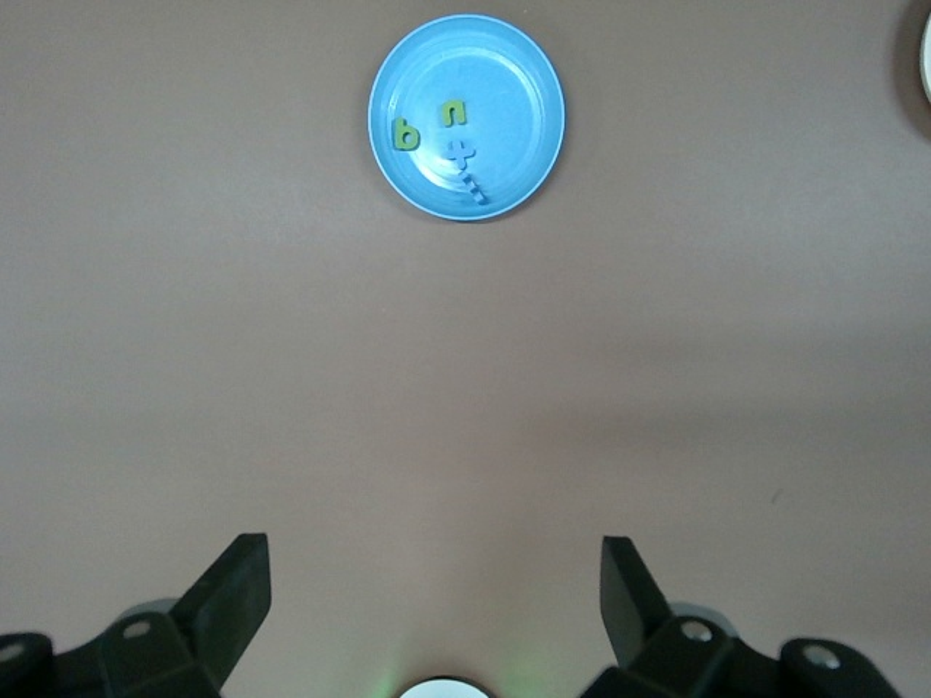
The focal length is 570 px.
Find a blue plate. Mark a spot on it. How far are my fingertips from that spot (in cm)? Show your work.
Where the fingertips would meet: at (434, 568), depth: about 16.4 cm
Blue plate: at (467, 105), depth: about 58.4 cm
Forward = object depth - fingertip depth = 58.4 - 16.4 = 42.0 cm
Right of the fingertips: about 0.8 cm
Down from the fingertips: about -32.2 cm
Total distance = sqrt(forward^2 + right^2 + down^2) = sqrt(42.0^2 + 0.8^2 + (-32.2)^2) = 52.9 cm
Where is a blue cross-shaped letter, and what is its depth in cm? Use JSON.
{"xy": [457, 151], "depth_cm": 59.2}
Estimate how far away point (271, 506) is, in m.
0.670
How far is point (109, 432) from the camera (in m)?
0.660
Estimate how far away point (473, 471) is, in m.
0.655
